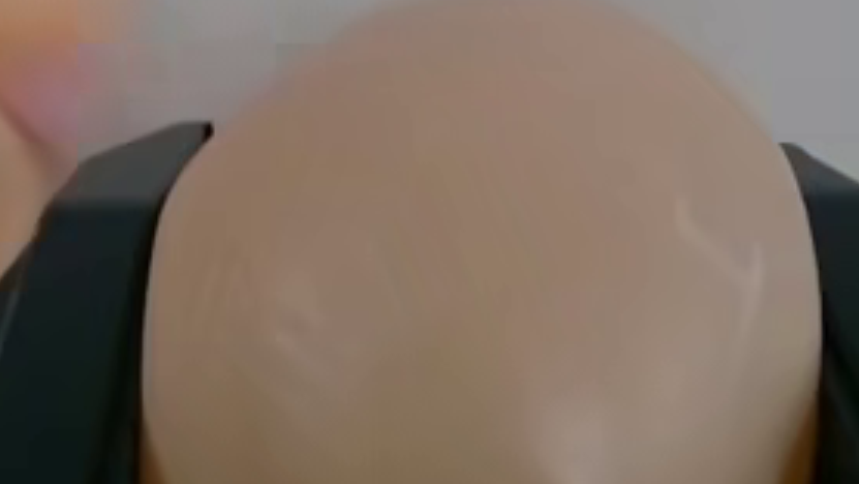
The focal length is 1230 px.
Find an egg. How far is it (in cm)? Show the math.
Position in the image: (488, 318)
Opposite edges: (147, 407), (810, 407)
Size in pixels = 810 - 147 = 663 px
Actual size: about 3.5 cm
Distance from the camera = focal length * actual size / size in pixels = 1230 * 3.5 / 663 = 6.5 cm
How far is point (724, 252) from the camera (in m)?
0.065
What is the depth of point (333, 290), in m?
0.062
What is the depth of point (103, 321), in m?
0.065
